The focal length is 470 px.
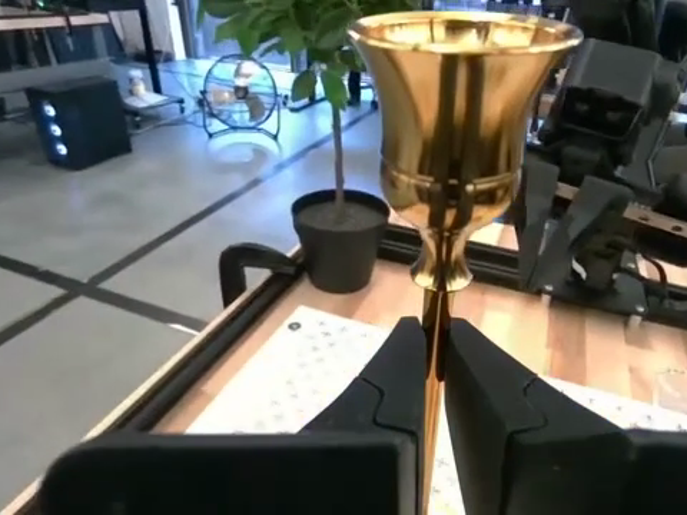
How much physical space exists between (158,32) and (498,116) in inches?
208.54

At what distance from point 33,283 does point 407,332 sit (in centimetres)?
247.2

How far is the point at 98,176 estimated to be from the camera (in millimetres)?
3231

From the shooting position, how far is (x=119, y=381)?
1647 millimetres

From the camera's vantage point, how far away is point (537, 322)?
0.542 m

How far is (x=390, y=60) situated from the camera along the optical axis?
74mm

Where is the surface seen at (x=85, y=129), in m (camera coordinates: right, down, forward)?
(-1.715, -0.856, 3.283)

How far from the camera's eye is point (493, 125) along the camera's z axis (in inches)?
2.97

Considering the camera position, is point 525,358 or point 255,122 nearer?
point 525,358

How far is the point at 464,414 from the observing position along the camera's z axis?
77 millimetres

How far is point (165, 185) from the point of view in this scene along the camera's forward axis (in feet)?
10.279

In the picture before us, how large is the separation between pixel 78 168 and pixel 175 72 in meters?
1.933

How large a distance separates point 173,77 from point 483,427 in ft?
17.406

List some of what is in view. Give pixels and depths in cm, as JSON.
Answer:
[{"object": "tall gold holder", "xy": [464, 136], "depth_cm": 7.6}]

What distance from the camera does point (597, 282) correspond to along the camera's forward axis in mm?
540

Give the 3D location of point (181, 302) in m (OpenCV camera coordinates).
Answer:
(-0.676, 0.190, 2.025)

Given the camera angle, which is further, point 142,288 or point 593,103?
point 142,288

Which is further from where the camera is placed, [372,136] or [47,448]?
[372,136]
